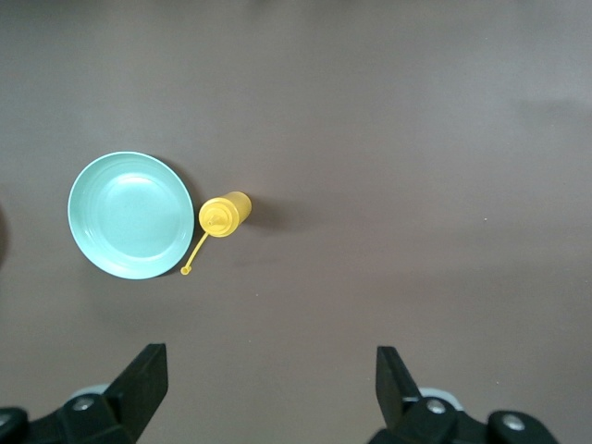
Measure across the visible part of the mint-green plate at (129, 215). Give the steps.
Actual size ≈ 19.8 cm
Edge pixels: (131, 152), (131, 278)
Size in pixels = 278 − 152 = 126 px
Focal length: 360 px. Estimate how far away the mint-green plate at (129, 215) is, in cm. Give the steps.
Depth = focal length × actual size / size in pixels = 360 × 19.8 / 126 = 56.6 cm
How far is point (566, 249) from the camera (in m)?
0.558
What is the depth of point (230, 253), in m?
0.578
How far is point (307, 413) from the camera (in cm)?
62.2
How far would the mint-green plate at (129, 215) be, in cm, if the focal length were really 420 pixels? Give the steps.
Depth = focal length × actual size / size in pixels = 420 × 19.8 / 126 = 66.0 cm
